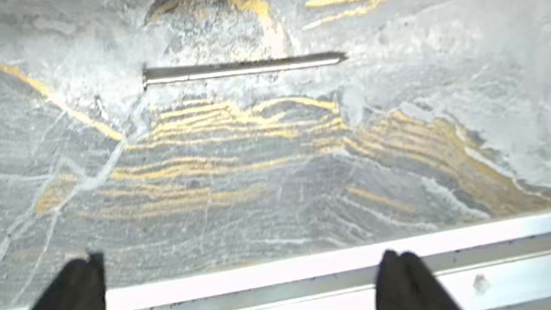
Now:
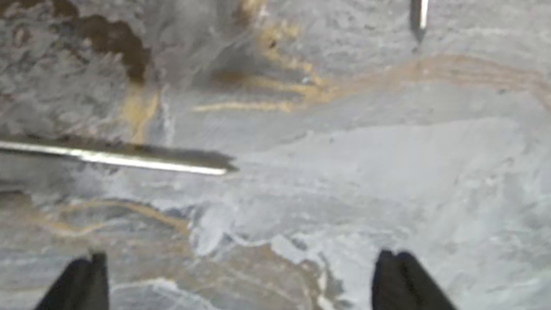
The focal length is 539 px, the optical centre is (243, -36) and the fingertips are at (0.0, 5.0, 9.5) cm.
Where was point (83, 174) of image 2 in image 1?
[260, 84]
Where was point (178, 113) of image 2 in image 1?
[297, 33]
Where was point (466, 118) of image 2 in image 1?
out of view
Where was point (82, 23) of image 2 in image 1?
out of view
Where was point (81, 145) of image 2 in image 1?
[252, 66]
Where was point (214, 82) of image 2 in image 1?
[309, 8]
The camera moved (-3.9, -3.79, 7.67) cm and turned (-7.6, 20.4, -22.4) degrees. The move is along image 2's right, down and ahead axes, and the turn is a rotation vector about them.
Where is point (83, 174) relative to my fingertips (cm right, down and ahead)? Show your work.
In image 1: (260, 84)
Lens distortion: small
Without the rotation = (260, 84) rotated by (7.6, -20.4, 22.4) degrees = (32, -24)
Disparity in y = -24 - 174 = -198 px
Pixels from centre = -24 - (-36) = 12 px
Depth = (focal length * move down - pixels from centre * move ahead) / disparity = (539 * (-3.79) - 12 * 7.67) / (-198) = (-2042.81 - 92.04) / (-198) = -2134.85 / (-198) = 10.8 cm
Right of the camera ~ -3.2 cm
Down from the camera ~ 3.9 cm
From the fingertips = (right, down, depth) - fingertips = (-3.2, 3.9, 10.8) - (0.0, 5.0, 9.5) = (-3.2, -1.1, 1.3) cm
Would closing now pinch that exact spot? no
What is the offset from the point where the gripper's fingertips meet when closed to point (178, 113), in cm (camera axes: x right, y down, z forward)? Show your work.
In image 1: (297, 33)
Lens distortion: small
Without the rotation = (297, 33) rotated by (7.6, -20.4, 22.4) degrees = (89, -59)
Disparity in y = -59 - 113 = -172 px
Pixels from centre = -59 - (-36) = -23 px
Depth = (focal length * move down - pixels from centre * move ahead) / disparity = (539 * (-3.79) - (-23) * 7.67) / (-172) = (-2042.81 - (-176.41)) / (-172) = -1866.4 / (-172) = 10.9 cm
Right of the camera ~ -1.3 cm
Down from the camera ~ 2.8 cm
From the fingertips = (right, down, depth) - fingertips = (-1.3, 2.8, 10.9) - (0.0, 5.0, 9.5) = (-1.3, -2.2, 1.4) cm
Would closing now pinch that exact spot? no
